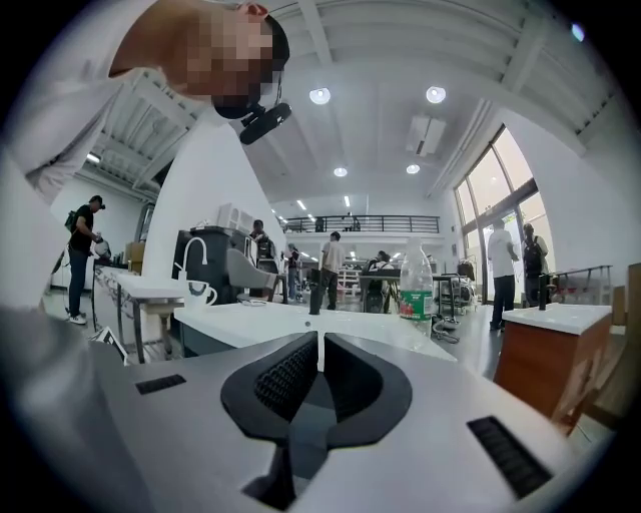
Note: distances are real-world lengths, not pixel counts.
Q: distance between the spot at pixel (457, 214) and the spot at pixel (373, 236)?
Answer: 3.22 meters
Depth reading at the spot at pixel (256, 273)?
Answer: 0.98 meters
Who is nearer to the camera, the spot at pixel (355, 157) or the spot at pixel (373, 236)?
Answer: the spot at pixel (355, 157)
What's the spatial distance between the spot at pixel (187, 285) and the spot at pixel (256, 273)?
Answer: 0.63 meters
